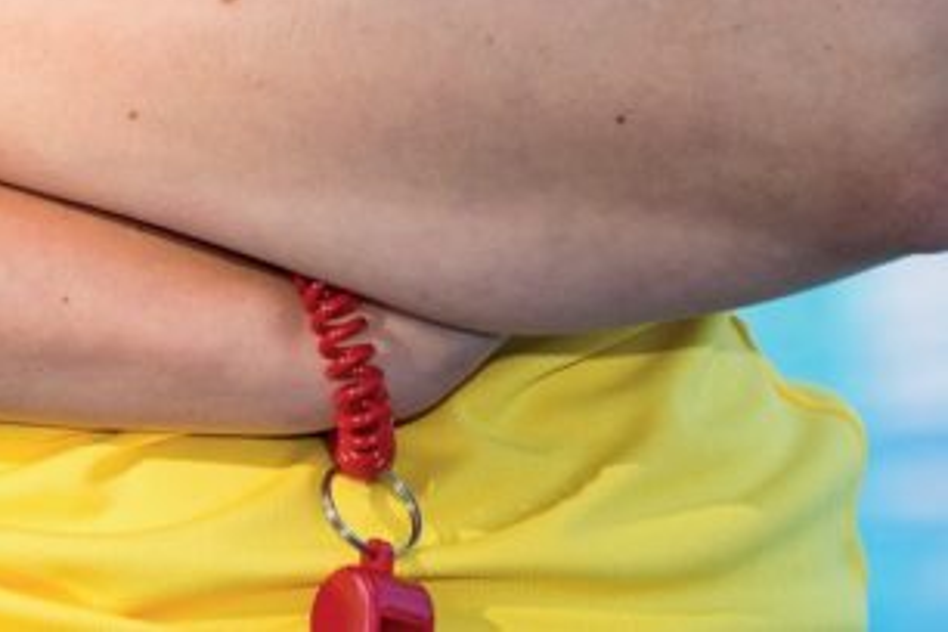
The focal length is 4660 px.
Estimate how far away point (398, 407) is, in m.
1.131
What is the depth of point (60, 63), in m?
1.112
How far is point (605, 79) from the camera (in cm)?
109.7
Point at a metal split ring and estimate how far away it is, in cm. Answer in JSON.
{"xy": [395, 487], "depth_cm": 113.7}
